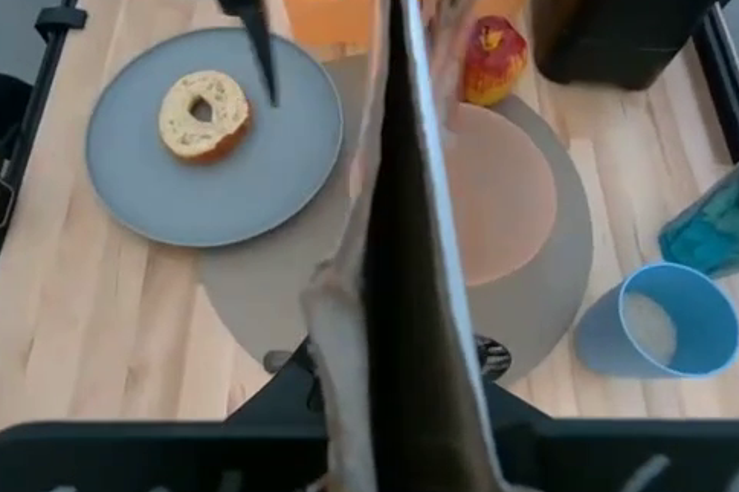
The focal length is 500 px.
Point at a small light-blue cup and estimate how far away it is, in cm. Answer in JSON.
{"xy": [680, 289], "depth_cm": 36.8}
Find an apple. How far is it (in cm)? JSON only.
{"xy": [496, 54], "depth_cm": 45.5}
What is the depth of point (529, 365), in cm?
42.1
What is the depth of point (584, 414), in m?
0.406
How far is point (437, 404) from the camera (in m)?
0.061
